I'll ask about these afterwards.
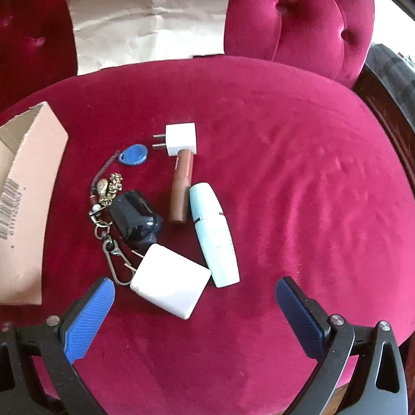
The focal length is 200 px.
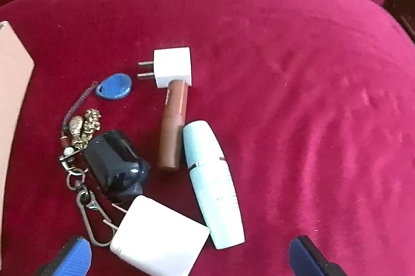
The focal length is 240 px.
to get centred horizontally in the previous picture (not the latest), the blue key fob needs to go right.
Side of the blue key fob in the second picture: left.
